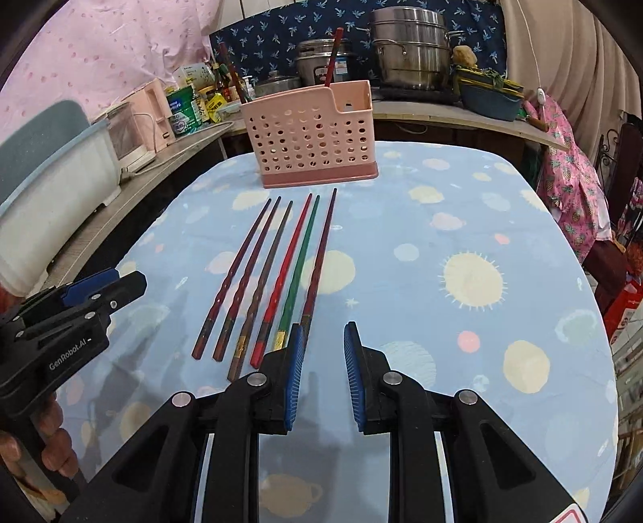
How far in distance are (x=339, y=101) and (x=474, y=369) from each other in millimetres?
380

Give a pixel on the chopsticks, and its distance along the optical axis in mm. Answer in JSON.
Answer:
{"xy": [282, 273], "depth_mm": 238}

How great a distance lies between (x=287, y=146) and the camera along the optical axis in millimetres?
326

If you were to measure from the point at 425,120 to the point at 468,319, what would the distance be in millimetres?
573

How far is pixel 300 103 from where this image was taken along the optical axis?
0.27m

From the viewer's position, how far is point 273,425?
0.06 metres

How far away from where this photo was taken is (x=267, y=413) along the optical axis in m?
0.07

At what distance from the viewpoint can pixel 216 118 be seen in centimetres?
85.1

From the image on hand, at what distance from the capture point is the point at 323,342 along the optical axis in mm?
185

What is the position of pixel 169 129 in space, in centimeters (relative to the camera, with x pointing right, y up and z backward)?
(-51.7, 47.1, -62.0)

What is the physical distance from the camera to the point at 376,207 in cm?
29.4

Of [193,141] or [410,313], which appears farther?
[193,141]

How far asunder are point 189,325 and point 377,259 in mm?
195

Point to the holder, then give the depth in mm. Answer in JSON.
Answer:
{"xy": [312, 137], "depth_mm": 311}

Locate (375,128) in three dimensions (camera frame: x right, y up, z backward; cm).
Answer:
(15.1, 40.7, -62.6)

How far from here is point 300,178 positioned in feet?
1.19

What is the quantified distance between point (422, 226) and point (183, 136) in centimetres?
82.1

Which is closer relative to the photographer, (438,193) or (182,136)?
(438,193)

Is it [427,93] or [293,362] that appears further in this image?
[427,93]
